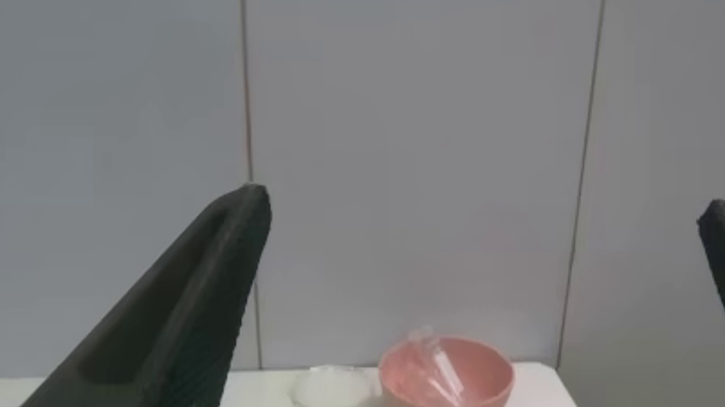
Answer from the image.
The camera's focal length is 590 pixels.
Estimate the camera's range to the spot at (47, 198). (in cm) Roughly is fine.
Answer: 71 cm.
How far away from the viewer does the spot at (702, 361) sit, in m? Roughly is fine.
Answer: 0.77 m.
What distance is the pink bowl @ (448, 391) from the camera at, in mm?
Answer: 671 mm.
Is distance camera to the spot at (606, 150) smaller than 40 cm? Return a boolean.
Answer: False
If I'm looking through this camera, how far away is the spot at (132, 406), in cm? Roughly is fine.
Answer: 8 cm.
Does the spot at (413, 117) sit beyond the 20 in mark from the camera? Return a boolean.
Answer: True
